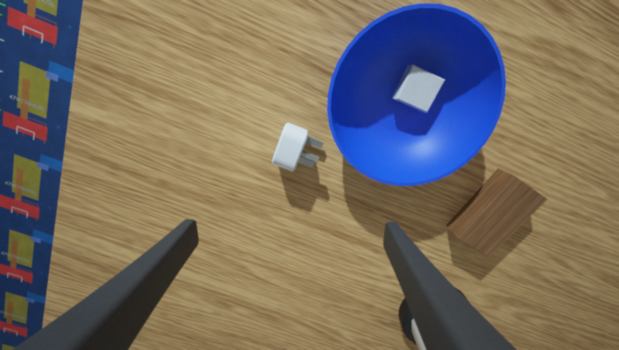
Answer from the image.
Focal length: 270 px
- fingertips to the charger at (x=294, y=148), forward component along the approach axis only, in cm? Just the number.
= 12.0
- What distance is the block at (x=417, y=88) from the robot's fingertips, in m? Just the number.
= 0.183
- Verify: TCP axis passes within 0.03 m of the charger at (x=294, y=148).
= yes
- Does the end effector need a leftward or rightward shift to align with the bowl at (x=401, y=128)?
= right
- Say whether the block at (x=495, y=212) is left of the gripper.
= no
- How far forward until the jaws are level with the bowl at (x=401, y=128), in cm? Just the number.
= 15.1
